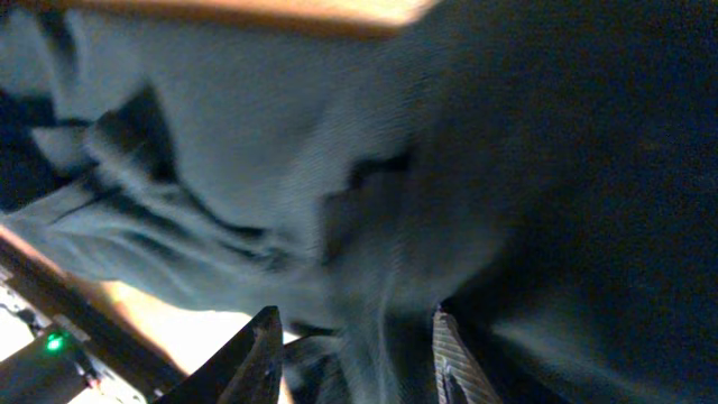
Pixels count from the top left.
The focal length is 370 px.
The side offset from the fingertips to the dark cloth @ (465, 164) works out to 3cm to the right.
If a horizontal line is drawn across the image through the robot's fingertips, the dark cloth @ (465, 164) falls above it.
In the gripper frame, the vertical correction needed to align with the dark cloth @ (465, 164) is 4cm up.
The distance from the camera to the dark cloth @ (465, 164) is 9cm.
